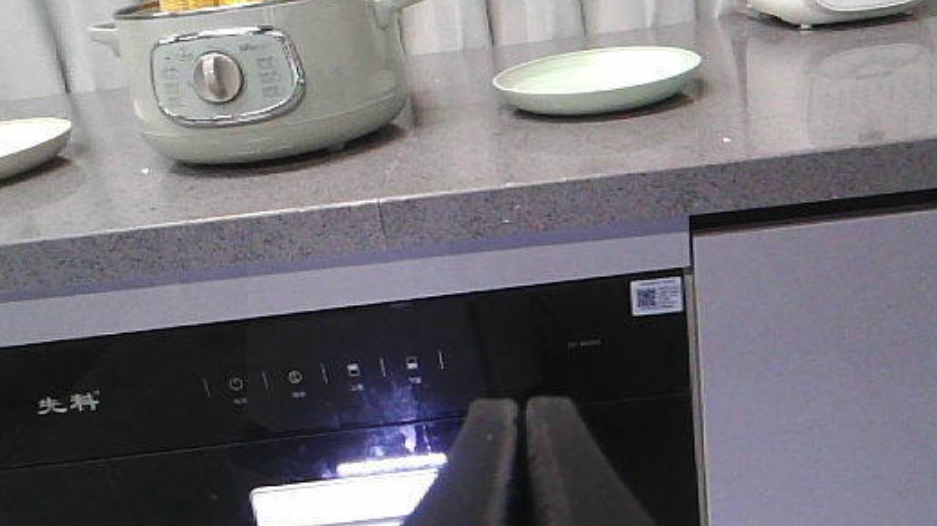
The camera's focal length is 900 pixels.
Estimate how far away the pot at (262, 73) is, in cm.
76.6
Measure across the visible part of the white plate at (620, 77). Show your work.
Actual size ≈ 17.6 cm
Edge pixels: (500, 91), (695, 70)
Size in the image = √((695 - 500)² + (91 - 70)²) = 196 px
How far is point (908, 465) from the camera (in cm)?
75.5
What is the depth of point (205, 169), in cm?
79.2
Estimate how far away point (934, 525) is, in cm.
78.0
